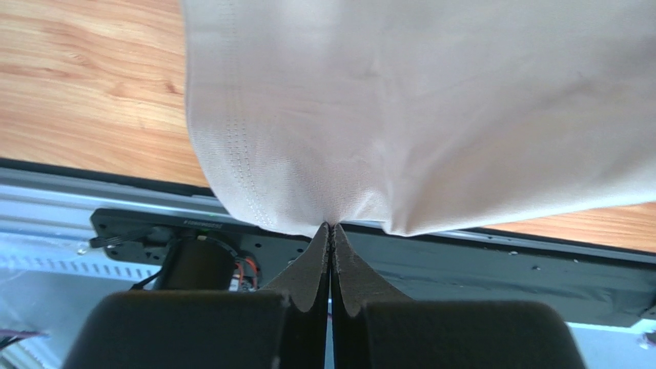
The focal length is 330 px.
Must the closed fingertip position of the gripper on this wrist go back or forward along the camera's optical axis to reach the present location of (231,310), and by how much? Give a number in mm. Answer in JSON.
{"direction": "back", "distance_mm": 117}

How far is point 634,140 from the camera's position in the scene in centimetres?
22.8

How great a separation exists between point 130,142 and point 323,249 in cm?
21.6

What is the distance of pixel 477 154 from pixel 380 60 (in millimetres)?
99

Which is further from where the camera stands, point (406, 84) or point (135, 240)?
point (135, 240)

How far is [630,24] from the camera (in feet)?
0.629

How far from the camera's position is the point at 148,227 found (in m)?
0.305

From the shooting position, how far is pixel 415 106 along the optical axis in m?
0.225

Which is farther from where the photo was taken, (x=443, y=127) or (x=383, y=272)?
(x=383, y=272)

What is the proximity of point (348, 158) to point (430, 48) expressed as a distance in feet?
0.285

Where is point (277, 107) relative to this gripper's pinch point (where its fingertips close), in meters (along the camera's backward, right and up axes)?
(-0.071, -0.036, 0.072)

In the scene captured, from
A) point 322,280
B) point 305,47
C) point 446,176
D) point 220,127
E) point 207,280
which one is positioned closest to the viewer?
point 322,280

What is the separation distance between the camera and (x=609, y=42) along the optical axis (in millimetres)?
199

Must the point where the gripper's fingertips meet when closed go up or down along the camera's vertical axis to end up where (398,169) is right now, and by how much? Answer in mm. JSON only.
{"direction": "up", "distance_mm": 32}

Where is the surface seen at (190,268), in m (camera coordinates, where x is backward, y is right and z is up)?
(-0.274, -0.117, -0.067)

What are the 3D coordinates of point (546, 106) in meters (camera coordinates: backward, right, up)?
(-0.223, 0.144, 0.055)

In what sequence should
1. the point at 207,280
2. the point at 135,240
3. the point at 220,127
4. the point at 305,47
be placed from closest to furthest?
the point at 305,47
the point at 220,127
the point at 207,280
the point at 135,240

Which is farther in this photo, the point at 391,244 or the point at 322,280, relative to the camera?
the point at 391,244

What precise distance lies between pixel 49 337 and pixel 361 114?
558 mm

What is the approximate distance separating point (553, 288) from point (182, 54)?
0.433 meters

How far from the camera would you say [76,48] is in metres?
0.206

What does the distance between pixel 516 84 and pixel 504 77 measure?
10 millimetres

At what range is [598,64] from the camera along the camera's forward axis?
206 millimetres

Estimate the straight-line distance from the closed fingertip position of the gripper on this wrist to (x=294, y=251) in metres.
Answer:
0.186

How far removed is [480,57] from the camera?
0.674 ft

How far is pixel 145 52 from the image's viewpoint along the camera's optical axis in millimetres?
207

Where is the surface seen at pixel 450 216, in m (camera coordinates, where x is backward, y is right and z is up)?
(-0.260, 0.092, -0.022)
